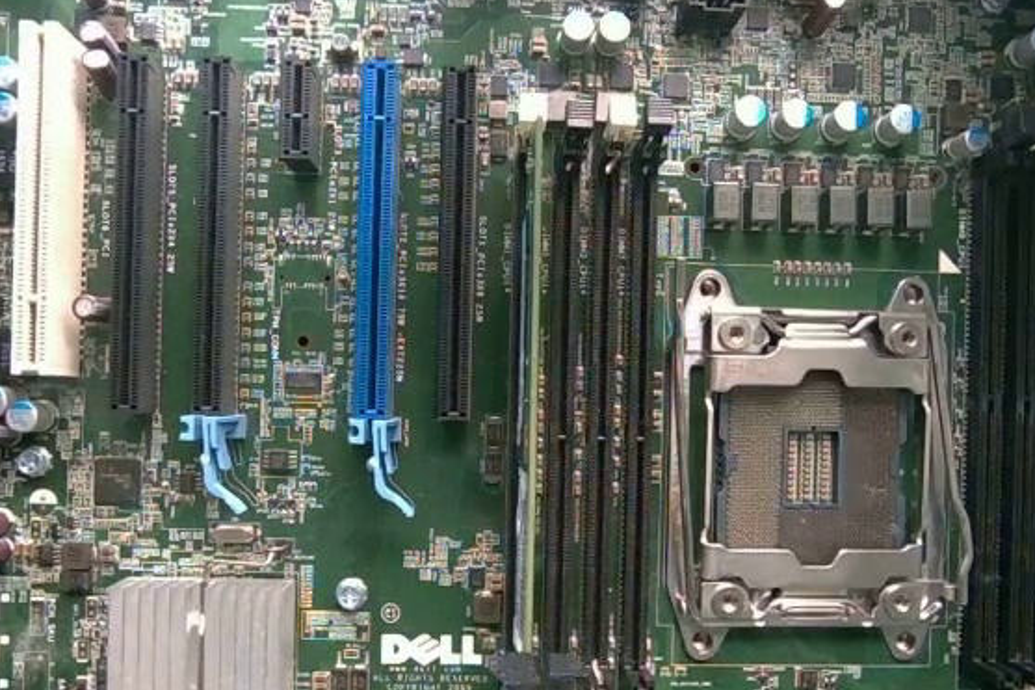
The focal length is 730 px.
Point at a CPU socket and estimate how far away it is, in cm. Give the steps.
Position in the image: (809, 436)
Endpoints: (813, 311), (813, 625)
Size in the image = 625 - 311 = 314 px
Physical size ≈ 8.4 cm
Depth = focal length × physical size / size in the image = 730 × 8.4 / 314 = 19.5 cm
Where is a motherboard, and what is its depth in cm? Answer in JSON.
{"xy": [420, 330], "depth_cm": 19.4}
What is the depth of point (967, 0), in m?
0.200
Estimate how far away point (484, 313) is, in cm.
19.5
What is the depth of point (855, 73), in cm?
19.8
